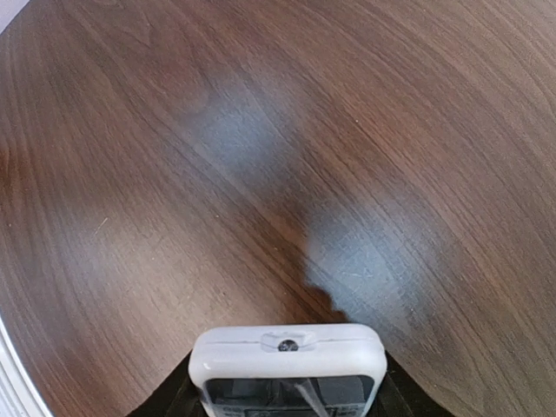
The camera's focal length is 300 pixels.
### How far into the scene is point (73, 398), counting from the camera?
15.4 cm

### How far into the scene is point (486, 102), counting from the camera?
15.4 cm

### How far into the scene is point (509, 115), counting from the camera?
15.0 cm

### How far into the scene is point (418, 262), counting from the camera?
14.5 cm

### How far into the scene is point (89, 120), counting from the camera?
18.9 cm

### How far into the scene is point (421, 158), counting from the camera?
15.3 cm

